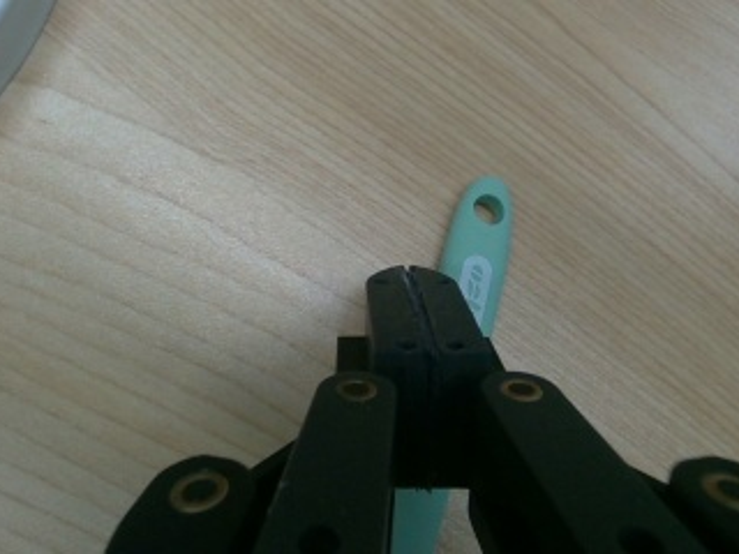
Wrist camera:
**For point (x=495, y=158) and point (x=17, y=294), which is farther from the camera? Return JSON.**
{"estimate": "point (x=495, y=158)"}

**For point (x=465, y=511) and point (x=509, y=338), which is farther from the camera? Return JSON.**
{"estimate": "point (x=509, y=338)"}

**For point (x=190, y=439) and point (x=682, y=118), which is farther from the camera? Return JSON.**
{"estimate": "point (x=682, y=118)"}

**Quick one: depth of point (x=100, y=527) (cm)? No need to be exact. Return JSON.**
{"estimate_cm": 10}

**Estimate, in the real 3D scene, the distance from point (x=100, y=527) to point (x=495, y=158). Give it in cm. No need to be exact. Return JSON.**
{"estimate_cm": 12}

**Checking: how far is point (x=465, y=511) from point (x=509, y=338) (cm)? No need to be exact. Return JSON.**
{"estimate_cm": 4}

